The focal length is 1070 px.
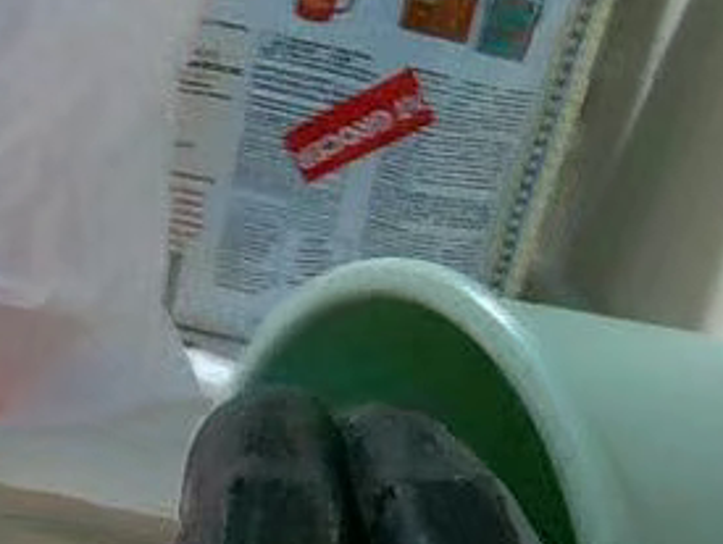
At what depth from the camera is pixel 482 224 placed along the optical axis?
0.32m

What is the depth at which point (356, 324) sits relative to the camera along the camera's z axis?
0.470 feet

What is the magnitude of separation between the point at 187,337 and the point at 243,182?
0.05m

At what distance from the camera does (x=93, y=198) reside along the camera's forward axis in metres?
0.23

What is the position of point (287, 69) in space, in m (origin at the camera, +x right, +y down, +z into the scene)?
(-0.022, -0.057, 0.306)

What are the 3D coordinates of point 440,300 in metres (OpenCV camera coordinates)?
(0.008, 0.003, 0.114)

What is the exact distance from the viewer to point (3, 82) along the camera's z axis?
0.21m

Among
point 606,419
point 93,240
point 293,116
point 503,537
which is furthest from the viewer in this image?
point 293,116

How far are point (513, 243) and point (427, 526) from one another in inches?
10.00

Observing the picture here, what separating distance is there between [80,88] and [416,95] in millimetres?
116

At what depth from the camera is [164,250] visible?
9.66 inches

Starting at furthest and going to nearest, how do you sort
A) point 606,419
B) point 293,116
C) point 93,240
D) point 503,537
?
point 293,116 > point 93,240 > point 606,419 > point 503,537

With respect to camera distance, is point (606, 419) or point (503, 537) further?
point (606, 419)

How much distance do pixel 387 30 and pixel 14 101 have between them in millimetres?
122

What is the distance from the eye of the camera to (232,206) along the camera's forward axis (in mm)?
321

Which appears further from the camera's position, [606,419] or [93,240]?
[93,240]

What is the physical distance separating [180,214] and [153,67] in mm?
100

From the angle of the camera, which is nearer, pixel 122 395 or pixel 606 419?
pixel 606 419

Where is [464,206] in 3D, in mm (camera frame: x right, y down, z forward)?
(29, -19, 319)

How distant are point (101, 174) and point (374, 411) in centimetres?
14.0

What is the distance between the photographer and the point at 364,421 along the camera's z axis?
9.9cm

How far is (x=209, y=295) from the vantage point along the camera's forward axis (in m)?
0.33

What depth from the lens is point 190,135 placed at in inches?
12.35
